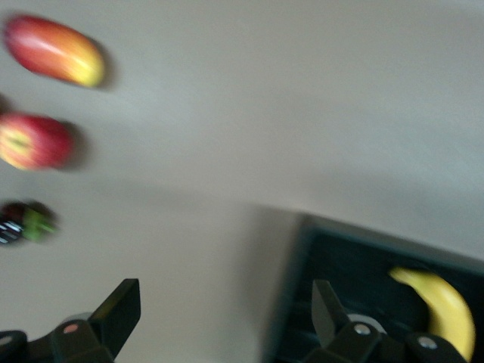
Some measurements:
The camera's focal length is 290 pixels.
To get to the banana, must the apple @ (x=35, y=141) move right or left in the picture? Right
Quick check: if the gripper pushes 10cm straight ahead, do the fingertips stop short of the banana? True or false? True
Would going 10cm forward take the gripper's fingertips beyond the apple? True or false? False
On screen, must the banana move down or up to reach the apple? Up
